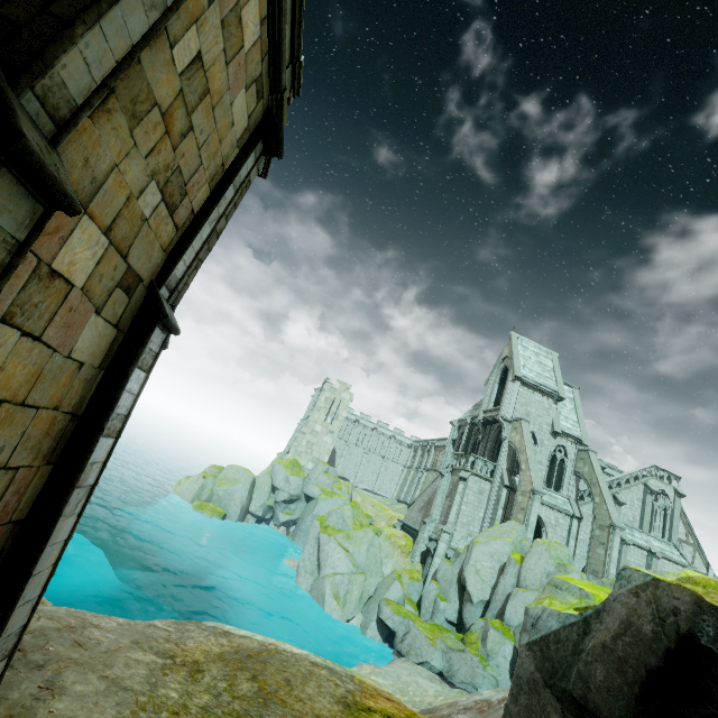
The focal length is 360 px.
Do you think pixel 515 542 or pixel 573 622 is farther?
pixel 515 542

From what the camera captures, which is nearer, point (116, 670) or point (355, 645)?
point (116, 670)

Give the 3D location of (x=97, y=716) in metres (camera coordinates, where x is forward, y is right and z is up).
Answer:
(5.36, -3.91, -5.33)

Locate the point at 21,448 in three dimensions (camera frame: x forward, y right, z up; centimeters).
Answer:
(455, -427, -113)

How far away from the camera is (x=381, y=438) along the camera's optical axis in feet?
218

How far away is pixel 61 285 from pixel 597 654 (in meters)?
9.75

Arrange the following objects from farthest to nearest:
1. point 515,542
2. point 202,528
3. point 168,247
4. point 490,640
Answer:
1. point 202,528
2. point 515,542
3. point 490,640
4. point 168,247

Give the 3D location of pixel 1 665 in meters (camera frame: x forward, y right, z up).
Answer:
(5.08, -5.05, -4.34)

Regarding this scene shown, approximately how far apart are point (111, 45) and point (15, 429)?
435 centimetres

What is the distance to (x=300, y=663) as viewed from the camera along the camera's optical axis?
360 inches

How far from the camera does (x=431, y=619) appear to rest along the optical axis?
23.8 metres

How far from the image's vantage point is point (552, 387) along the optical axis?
111 feet

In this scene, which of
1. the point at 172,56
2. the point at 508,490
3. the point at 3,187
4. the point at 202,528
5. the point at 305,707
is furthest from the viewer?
the point at 202,528

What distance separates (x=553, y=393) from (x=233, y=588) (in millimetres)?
31983

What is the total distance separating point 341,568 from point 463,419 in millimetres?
20065

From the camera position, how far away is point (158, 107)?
470 cm

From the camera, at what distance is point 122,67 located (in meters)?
3.71

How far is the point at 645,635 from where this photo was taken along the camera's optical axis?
5.55 m

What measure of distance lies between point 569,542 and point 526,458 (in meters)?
8.53

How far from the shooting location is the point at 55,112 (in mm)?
3283

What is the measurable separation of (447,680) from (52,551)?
22.3 meters

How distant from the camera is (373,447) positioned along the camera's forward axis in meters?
65.8

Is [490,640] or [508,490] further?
[508,490]
